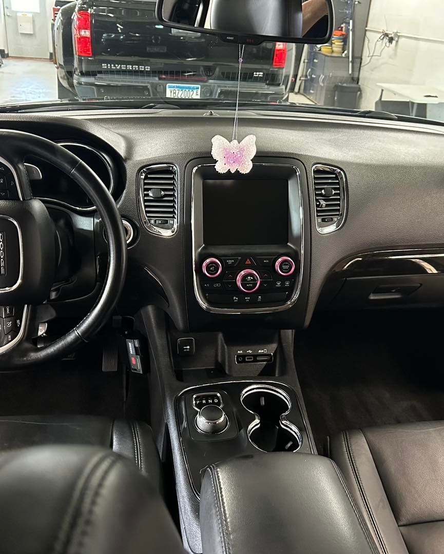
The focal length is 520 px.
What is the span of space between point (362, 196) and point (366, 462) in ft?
2.41

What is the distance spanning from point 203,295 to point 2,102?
0.93 metres

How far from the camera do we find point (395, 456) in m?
1.22

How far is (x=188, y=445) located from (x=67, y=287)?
529 mm

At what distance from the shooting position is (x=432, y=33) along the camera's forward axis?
512 centimetres

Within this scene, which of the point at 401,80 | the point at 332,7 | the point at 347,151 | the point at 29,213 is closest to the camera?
the point at 29,213

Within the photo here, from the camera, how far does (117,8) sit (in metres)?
1.85

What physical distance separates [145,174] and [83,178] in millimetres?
354

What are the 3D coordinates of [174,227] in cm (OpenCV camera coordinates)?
(-13, -13, 142)

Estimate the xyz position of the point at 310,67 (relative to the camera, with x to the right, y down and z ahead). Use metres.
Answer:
(0.64, -1.50, 3.77)

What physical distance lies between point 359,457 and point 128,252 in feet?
2.57

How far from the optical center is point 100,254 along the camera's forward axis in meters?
1.42

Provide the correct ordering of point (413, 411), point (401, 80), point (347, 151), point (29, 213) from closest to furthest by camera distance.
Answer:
1. point (29, 213)
2. point (347, 151)
3. point (413, 411)
4. point (401, 80)

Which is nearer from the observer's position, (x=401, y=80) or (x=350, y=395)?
(x=350, y=395)

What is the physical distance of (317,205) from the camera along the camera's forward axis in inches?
58.6

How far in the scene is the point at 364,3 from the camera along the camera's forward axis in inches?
197

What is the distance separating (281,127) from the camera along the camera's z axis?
1.59m

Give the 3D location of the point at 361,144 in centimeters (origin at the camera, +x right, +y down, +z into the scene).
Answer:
(42, -40, 158)

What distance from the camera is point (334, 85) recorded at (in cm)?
456

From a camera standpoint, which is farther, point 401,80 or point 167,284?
point 401,80

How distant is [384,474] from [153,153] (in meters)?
0.98

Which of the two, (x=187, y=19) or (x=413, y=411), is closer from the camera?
(x=187, y=19)

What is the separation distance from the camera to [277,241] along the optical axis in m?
1.46
